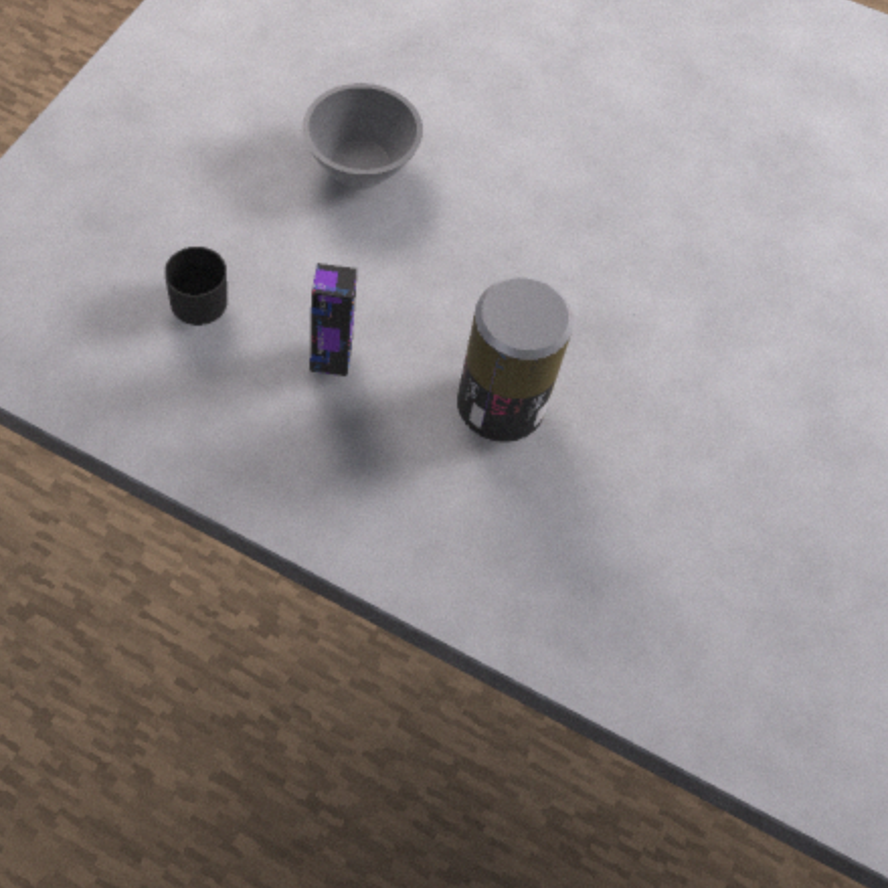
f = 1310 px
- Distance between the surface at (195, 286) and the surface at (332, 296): 16.2 centimeters
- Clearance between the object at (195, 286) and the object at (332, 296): 7.4 centimeters
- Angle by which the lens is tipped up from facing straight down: 29 degrees
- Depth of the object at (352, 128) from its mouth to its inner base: 4.0 centimeters
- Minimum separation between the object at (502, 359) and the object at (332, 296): 8.4 centimeters
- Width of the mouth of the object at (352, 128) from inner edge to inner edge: 8.7 centimeters
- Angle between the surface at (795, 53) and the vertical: 90 degrees
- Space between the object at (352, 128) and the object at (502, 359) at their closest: 17.0 centimeters
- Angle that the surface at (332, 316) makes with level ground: 90 degrees
